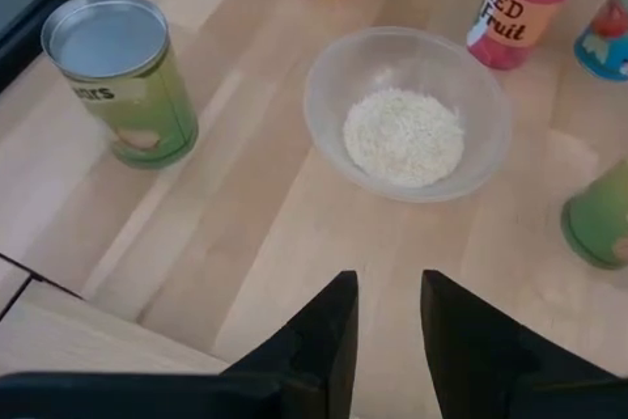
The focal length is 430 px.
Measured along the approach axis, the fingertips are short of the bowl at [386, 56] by 280 millimetres.
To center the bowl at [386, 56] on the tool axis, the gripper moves 21 millimetres right and 57 millimetres up.
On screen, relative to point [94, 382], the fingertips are higher.
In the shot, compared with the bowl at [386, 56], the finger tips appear lower.
